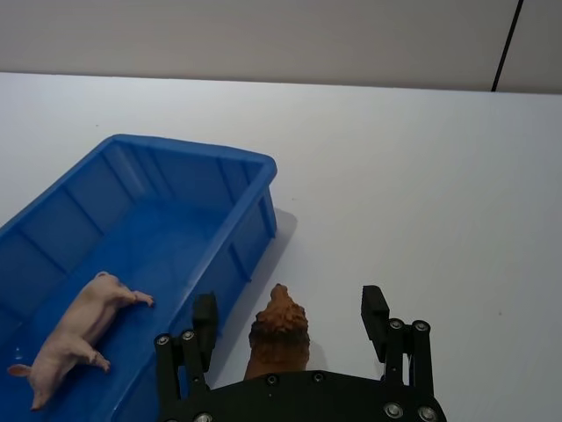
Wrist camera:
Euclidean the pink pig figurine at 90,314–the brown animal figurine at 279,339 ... 15 cm
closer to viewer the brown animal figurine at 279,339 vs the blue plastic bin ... the brown animal figurine
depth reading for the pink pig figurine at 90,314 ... 24 cm
